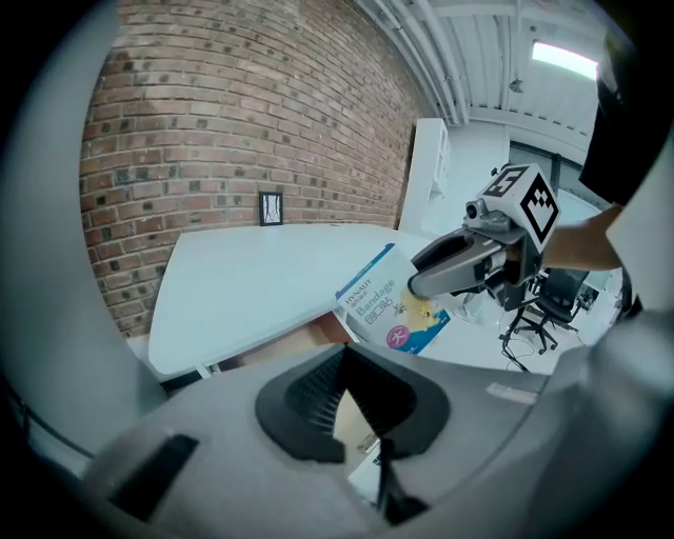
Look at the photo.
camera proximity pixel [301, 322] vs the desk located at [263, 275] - Pixel [301, 322]
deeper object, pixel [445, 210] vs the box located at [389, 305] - Pixel [445, 210]
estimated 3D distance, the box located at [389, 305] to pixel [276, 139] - 807 millimeters
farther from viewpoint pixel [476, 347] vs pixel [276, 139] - Pixel [476, 347]
